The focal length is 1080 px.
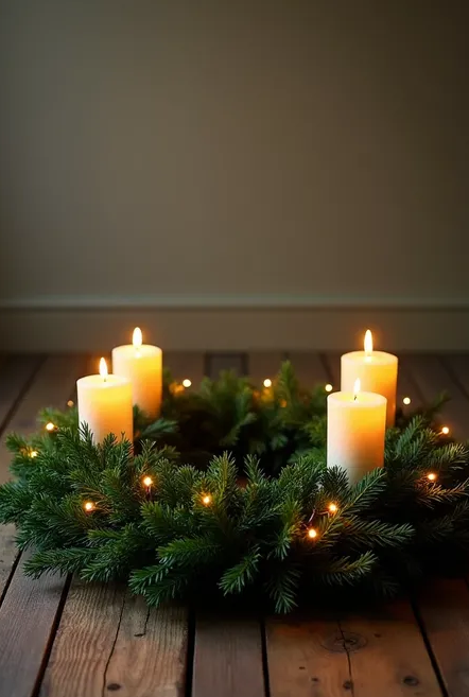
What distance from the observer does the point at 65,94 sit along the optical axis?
3.68m

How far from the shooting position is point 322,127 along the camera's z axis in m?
3.71

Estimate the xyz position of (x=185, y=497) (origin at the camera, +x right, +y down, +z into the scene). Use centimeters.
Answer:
(-8, 25, 182)

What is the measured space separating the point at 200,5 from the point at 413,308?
50.0 inches

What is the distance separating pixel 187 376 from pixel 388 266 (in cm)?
87

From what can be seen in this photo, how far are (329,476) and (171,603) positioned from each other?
34 cm

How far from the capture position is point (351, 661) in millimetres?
1581

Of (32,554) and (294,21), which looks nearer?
(32,554)

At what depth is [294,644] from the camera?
1.63m

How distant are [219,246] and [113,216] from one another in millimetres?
385

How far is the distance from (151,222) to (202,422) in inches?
60.4

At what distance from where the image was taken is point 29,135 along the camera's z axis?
3714 millimetres

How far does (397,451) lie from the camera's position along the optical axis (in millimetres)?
1967

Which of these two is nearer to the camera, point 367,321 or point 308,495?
point 308,495

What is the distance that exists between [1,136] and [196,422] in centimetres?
175

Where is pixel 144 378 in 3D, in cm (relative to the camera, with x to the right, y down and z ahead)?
(-19, 6, 226)

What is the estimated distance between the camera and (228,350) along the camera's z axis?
12.5 ft

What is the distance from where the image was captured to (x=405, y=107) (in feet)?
12.1

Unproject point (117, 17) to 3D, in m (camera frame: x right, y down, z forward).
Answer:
(-0.39, -1.11, 3.63)

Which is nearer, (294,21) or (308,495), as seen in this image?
(308,495)

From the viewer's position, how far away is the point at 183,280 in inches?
150
